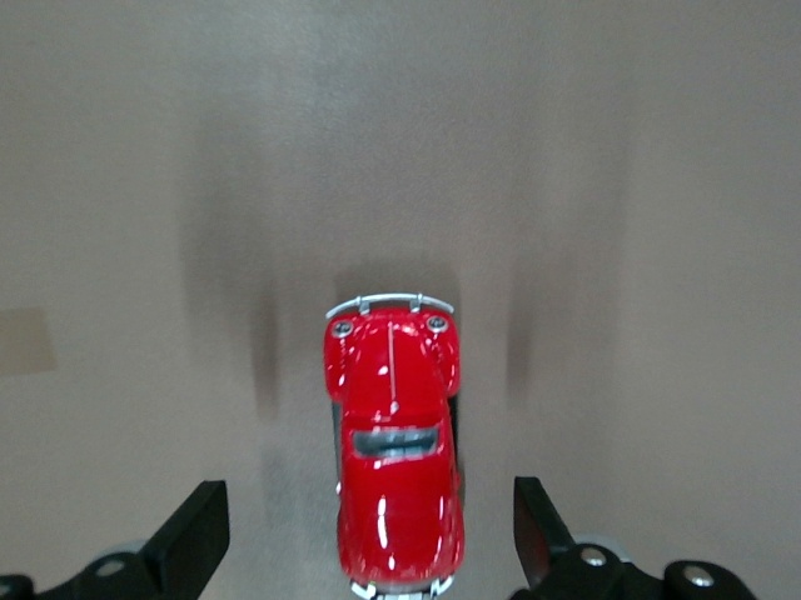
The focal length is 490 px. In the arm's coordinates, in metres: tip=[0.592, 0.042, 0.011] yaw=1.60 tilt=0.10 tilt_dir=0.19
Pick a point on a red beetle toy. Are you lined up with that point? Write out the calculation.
Red beetle toy: at (396, 450)
Where the gripper would land: (373, 488)
Offset right in the image ≈ 0.009 m
Offset up in the image ≈ 0.021 m
Image right, in the arm's axes = (cos(yaw), sin(yaw)) = (cos(1.60), sin(1.60)) = (-0.029, 1.000)
Image up, in the arm's axes = (-sin(yaw), cos(yaw)) = (-1.000, -0.029)
Move = offset right · image right + offset up · image up = 0.009 · (-0.029, 1.000) + 0.021 · (-1.000, -0.029) = (-0.021, 0.008) m
Goal = tip + move = (0.592, 0.042) + (-0.021, 0.008) = (0.571, 0.050) m
Distance to move = √((-0.021)² + 0.008²) = 0.022 m
Lined up (within 0.02 m)? 0.022 ≥ 0.02, so no
